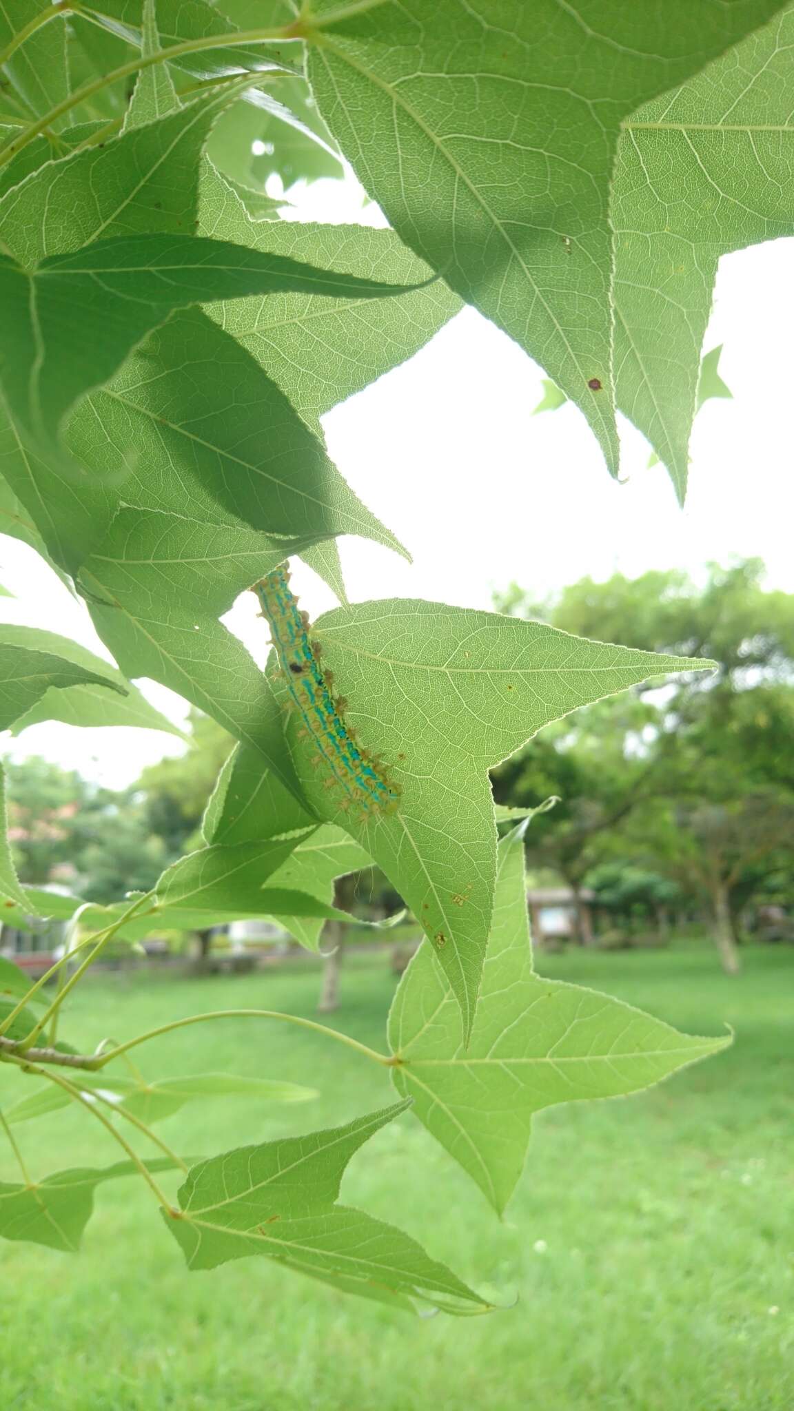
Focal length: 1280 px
- width of the caterpillar body segment in centimetres? Format: JSON
- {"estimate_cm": 0.7}
- I'm about to grab the leaf stem near <246, 1015>. How wide is it in centimetres? Format: JSON
- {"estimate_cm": 0.2}
- Taking depth into account, what's the distance between the leaf stem near <246, 1015> and the caterpillar body segment near <322, 703> in centimetres? Format: JSON
- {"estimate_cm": 9.2}
- The leaf with holes near <449, 743> and the leaf stem near <246, 1015>: which of them is farther from the lens? Format: JSON
- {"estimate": "leaf stem"}
